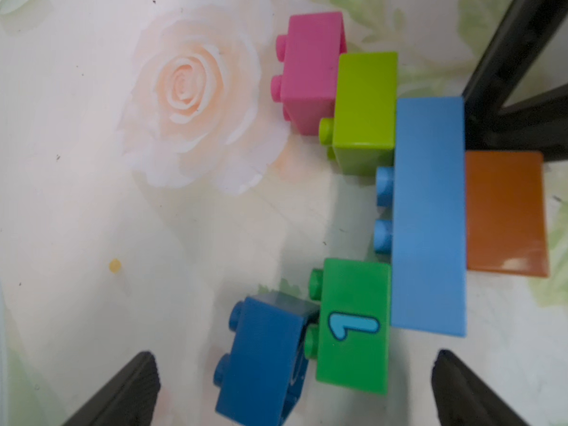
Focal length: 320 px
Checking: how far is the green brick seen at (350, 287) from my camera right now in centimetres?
9.4 cm

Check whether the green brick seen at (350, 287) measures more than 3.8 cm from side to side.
no

